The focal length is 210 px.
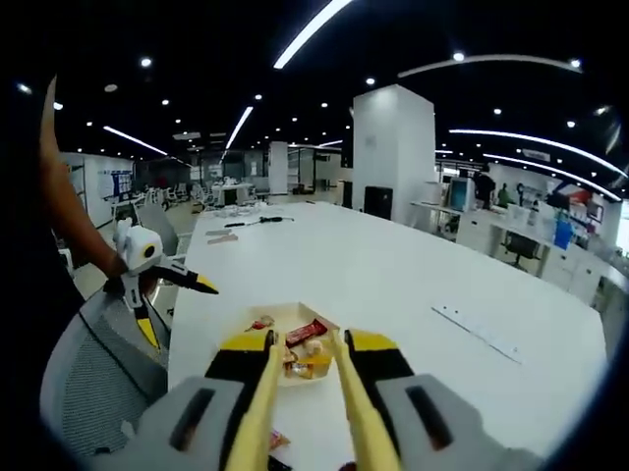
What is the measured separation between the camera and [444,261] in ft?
2.250

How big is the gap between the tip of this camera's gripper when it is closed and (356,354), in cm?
4.8

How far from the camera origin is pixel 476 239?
1.721m

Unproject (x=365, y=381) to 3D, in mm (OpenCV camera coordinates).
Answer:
(21, 54, 64)

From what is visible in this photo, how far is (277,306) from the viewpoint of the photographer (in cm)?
41.3

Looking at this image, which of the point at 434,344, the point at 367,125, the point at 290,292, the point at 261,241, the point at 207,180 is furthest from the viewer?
the point at 207,180

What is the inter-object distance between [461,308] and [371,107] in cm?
338.5

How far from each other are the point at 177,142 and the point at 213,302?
7144 mm

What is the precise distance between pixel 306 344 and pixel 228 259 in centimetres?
48.4

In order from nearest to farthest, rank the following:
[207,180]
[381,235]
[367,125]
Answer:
[381,235]
[367,125]
[207,180]

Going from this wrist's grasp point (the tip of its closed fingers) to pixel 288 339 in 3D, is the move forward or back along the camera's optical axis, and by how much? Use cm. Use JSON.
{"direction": "forward", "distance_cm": 20.4}

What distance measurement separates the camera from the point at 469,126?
3.123 meters

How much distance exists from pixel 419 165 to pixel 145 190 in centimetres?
729.7

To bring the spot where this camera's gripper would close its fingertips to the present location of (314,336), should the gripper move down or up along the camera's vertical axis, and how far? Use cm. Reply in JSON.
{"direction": "down", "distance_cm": 12.1}

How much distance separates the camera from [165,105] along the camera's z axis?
265.6 cm

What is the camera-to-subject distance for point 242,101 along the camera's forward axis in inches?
133.89

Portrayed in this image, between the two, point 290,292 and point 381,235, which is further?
point 381,235

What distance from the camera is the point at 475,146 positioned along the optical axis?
168.84 inches

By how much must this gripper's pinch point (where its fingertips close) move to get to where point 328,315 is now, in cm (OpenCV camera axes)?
(2.8, 10.7, 30.2)

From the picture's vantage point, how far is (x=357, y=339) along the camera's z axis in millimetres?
92

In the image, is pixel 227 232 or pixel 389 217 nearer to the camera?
pixel 227 232

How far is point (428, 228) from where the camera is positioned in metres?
3.199

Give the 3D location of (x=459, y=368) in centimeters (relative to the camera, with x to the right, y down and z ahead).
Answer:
(26.7, 22.8, 24.5)

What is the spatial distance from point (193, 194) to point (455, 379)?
7121 mm

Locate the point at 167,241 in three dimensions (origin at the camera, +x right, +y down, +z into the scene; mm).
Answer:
(-1074, 6, 1293)

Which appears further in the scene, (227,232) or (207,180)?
(207,180)

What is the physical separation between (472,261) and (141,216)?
188.2 centimetres
